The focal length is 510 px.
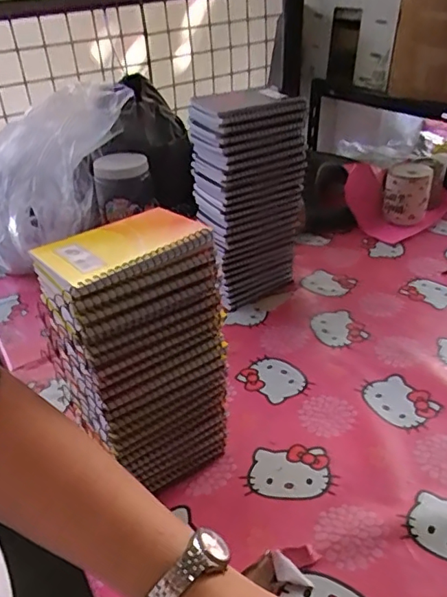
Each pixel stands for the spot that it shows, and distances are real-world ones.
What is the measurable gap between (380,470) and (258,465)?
12.5cm

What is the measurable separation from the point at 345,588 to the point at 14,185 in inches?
31.03

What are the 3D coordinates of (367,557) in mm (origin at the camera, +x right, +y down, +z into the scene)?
(127, 229, 445)

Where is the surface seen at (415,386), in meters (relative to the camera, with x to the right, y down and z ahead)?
(0.232, 0.107, 0.626)

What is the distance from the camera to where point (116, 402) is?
17.02 inches

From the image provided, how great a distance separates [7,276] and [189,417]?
1.848 ft

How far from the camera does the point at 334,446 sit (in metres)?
0.555

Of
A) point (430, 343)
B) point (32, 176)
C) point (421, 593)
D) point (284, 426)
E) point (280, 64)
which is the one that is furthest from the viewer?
point (280, 64)

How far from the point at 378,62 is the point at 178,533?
1.142m

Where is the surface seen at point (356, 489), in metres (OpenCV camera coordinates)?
(0.132, 0.190, 0.504)

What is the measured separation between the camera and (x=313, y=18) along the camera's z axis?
1.279 m

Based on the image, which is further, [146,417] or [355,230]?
[355,230]

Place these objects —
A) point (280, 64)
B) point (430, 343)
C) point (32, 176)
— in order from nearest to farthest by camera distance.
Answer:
point (430, 343)
point (32, 176)
point (280, 64)

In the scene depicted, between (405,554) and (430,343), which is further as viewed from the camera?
(430,343)

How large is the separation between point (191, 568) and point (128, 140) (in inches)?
32.47

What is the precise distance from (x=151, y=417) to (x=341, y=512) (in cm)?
20.4

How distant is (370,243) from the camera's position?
3.096 feet

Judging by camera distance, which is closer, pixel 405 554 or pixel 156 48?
pixel 405 554

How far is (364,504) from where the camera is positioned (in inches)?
19.25

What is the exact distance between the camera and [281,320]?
76.0 cm

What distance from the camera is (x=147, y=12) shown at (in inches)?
43.43

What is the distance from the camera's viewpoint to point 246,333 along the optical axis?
73.0cm

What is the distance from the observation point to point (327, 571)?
0.437 metres
